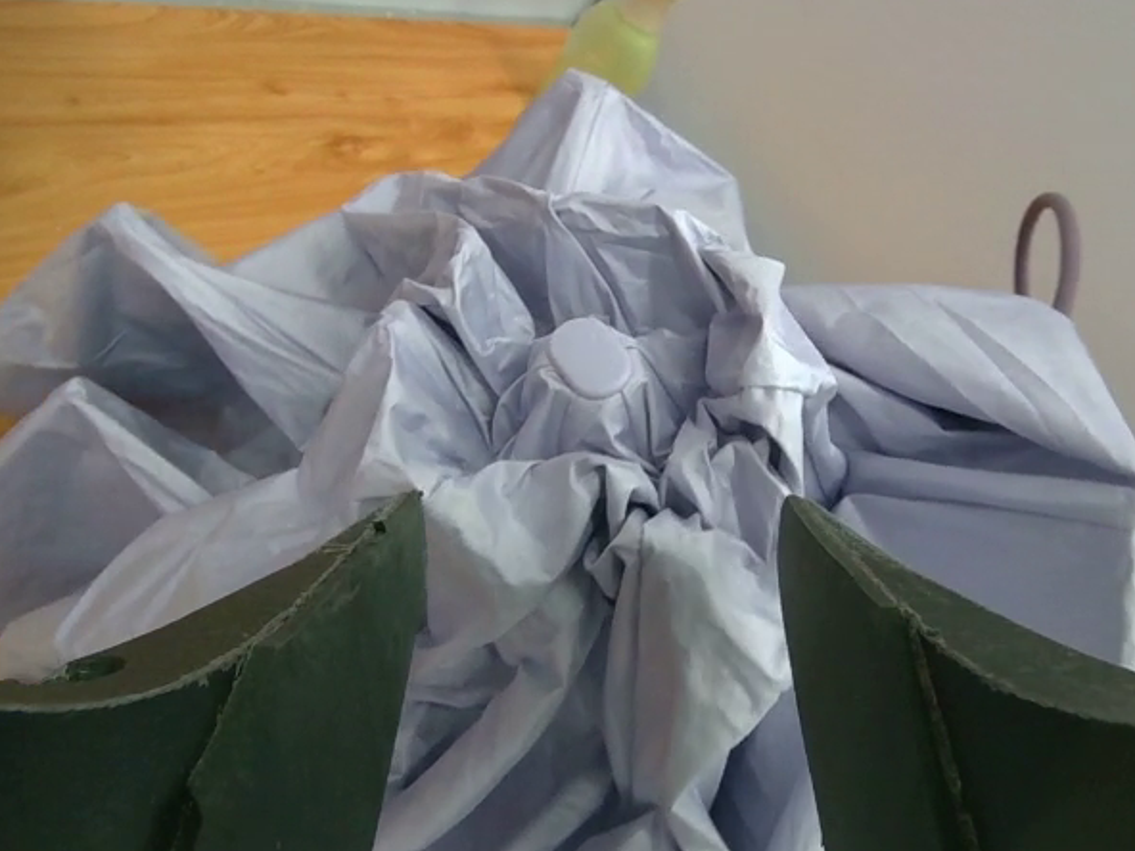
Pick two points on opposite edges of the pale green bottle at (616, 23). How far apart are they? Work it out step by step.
True size ≈ 7.4 cm
Edges: (585, 10), (657, 41)
Size in the image = sqrt((657 - 585)^2 + (41 - 10)^2) = 78 px
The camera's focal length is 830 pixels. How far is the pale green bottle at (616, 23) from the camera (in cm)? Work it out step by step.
Depth = focal length * true size / size in the image = 830 * 7.4 / 78 = 78.7 cm
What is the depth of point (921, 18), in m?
0.748
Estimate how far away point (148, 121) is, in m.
0.591
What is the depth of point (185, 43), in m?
0.644
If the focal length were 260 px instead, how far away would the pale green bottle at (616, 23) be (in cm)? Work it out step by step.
Depth = focal length * true size / size in the image = 260 * 7.4 / 78 = 24.7 cm
